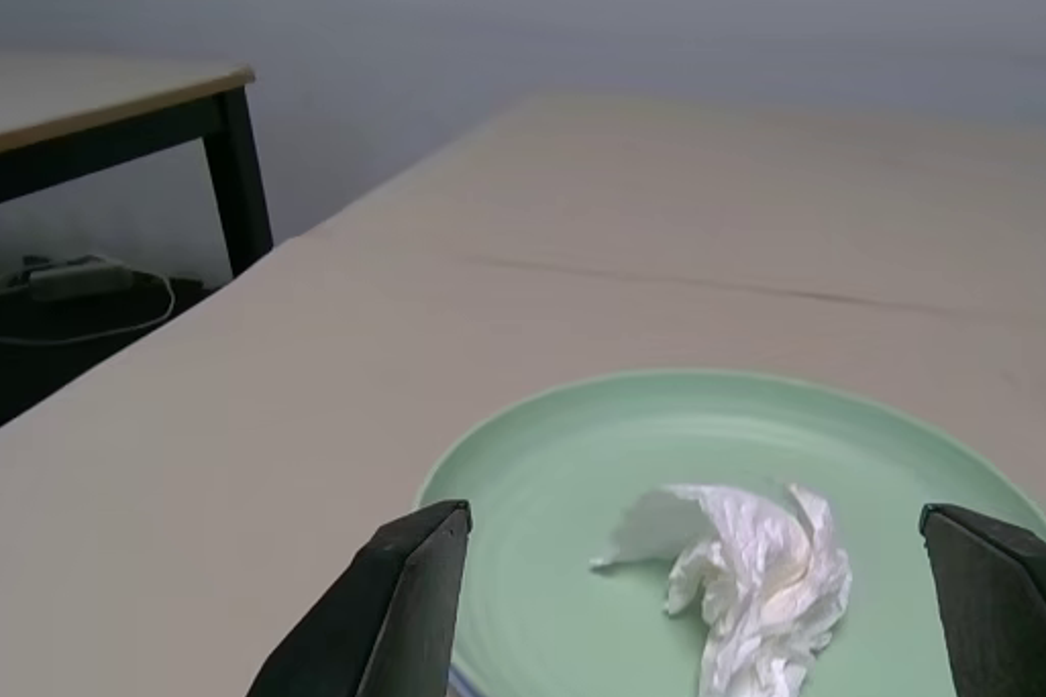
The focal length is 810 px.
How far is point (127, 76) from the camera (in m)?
0.987
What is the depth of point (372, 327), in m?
0.413
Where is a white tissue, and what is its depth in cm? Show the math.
Pixel: (767, 567)
Edge pixels: (678, 485), (804, 675)
Apparent size = √((804 − 678)² + (675 − 485)²) = 228 px
Actual size ≈ 5.7 cm
Depth = focal length × actual size / apparent size = 810 × 5.7 / 228 = 20.2 cm
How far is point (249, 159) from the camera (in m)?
1.087
